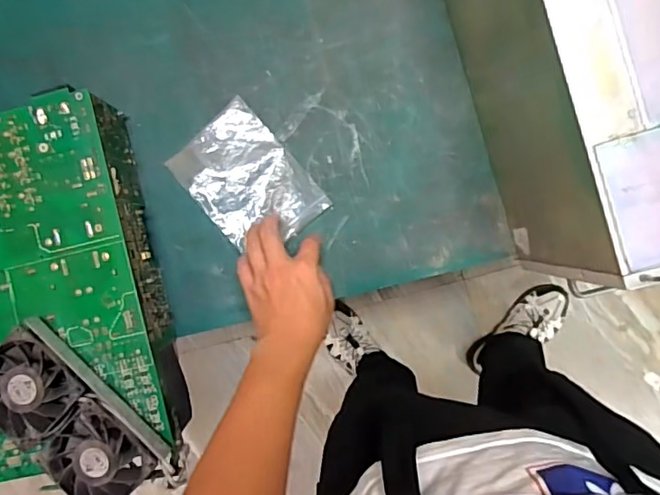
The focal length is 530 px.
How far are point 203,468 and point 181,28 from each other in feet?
1.601

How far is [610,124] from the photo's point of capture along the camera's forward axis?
1.439ft

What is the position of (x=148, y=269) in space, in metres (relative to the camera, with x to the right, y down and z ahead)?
(-0.207, 0.025, 0.577)

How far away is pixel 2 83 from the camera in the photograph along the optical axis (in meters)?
0.604

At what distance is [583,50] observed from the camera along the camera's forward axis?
0.434m

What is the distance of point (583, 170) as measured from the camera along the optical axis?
447 mm

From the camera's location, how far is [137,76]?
61.6 centimetres

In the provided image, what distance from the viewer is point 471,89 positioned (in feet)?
2.083

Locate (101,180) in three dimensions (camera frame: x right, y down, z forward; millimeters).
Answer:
(-235, -68, 513)

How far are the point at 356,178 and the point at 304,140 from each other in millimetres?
75

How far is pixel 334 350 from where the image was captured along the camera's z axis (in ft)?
4.387

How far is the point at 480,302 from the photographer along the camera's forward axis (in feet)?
4.559

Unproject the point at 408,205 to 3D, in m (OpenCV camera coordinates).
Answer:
(0.084, -0.049, 0.636)

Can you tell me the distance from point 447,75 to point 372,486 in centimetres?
44.6

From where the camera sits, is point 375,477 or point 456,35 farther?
point 456,35

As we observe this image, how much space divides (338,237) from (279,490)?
296 mm

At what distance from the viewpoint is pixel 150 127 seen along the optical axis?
61.8 centimetres

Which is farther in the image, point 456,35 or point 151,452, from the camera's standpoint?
point 456,35

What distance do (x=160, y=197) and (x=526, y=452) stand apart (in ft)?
1.520

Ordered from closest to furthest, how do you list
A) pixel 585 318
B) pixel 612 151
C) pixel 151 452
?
pixel 612 151 < pixel 151 452 < pixel 585 318

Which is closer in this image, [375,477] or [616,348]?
[375,477]

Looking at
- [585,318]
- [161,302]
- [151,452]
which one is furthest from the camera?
[585,318]

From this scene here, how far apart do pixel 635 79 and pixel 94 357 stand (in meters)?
0.529
